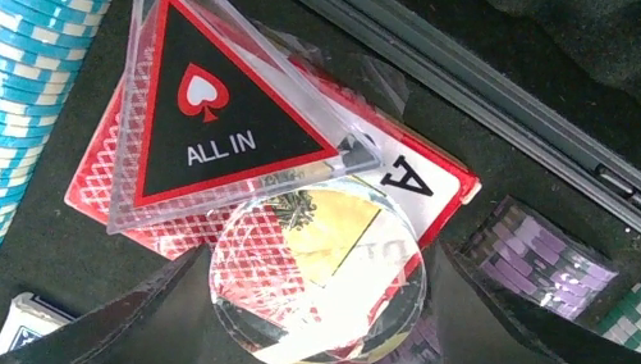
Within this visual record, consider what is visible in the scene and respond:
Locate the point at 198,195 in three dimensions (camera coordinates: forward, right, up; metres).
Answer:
(0.137, -0.030, -0.003)

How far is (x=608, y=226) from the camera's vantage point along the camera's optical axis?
0.15 m

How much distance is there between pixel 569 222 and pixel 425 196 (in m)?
0.05

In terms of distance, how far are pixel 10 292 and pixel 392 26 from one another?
0.14 m

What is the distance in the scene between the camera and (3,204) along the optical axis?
152 millimetres

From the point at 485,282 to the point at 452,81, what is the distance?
5.4cm

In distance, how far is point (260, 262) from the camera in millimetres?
146

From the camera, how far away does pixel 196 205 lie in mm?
139

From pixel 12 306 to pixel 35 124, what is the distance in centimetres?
6.0

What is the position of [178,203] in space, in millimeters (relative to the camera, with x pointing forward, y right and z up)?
(139, -36, -5)

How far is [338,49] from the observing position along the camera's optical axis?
0.14m

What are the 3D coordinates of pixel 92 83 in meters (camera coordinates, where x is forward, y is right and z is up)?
(0.145, -0.059, 0.025)

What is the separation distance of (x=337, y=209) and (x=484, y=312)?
49 millimetres

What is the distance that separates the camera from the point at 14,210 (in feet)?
0.52

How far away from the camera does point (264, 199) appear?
139 millimetres

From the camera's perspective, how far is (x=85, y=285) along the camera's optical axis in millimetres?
168

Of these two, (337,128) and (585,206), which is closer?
(337,128)

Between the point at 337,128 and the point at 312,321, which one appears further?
the point at 312,321

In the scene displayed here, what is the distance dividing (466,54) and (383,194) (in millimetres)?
40

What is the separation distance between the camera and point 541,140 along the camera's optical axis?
14.6 centimetres
